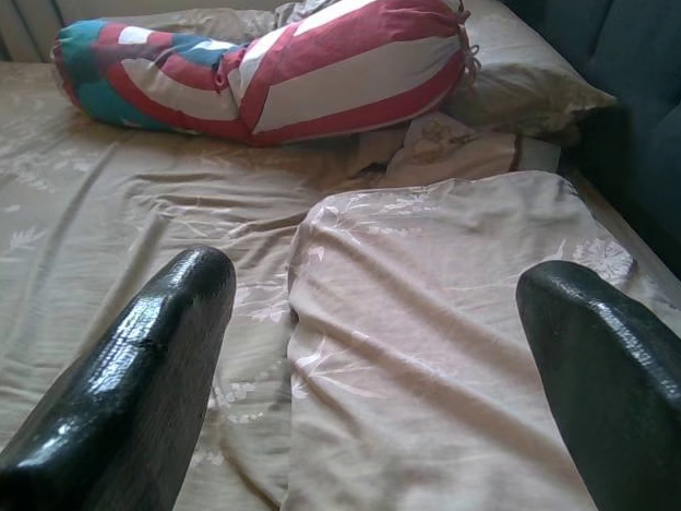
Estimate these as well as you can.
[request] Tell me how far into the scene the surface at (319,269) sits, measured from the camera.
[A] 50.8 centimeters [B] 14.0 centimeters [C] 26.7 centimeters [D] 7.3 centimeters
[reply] A
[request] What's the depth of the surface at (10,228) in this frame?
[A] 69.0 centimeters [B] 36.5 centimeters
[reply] A
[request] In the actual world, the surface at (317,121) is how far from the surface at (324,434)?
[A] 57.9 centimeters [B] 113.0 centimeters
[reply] A
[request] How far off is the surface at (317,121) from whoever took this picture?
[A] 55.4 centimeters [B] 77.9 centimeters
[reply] B
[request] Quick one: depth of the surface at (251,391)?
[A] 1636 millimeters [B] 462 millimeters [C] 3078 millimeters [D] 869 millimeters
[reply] B
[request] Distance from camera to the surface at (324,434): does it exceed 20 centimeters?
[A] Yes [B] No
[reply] A
